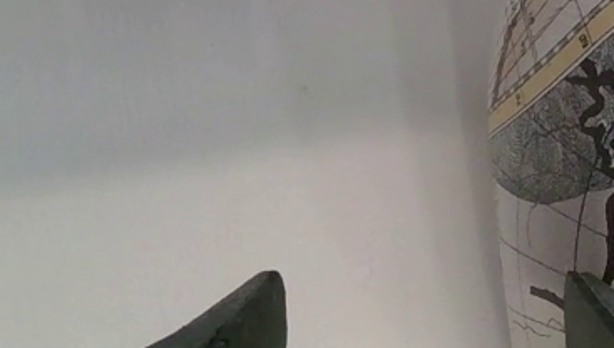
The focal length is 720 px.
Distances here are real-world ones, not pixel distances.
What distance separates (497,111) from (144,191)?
100 millimetres

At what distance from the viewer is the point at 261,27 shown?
20.5 cm

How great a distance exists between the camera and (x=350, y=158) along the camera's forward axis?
0.209 m

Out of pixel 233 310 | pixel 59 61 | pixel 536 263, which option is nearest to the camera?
pixel 233 310

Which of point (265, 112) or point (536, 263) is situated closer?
point (536, 263)

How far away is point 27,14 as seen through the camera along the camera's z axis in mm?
203

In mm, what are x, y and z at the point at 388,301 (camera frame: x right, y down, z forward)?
(25, 38, 213)

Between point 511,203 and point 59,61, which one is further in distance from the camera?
point 59,61

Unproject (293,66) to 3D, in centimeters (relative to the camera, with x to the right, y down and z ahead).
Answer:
(-0.3, -3.0, 20.6)

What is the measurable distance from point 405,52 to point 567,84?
70 millimetres

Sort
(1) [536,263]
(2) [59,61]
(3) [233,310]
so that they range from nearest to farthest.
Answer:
(3) [233,310], (1) [536,263], (2) [59,61]

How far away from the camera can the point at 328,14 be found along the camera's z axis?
0.205m

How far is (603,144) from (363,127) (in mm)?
84

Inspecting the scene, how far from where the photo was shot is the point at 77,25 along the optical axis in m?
0.204

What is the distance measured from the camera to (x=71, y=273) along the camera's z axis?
21.0cm

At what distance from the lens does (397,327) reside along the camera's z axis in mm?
214

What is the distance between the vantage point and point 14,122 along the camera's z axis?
20.6 centimetres

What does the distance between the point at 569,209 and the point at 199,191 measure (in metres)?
0.105

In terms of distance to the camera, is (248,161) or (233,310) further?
(248,161)

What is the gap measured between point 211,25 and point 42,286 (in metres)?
0.085

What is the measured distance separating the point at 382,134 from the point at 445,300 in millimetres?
54

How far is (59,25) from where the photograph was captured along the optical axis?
8.02 inches

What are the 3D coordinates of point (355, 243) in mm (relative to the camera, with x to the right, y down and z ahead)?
(15, 20, 211)
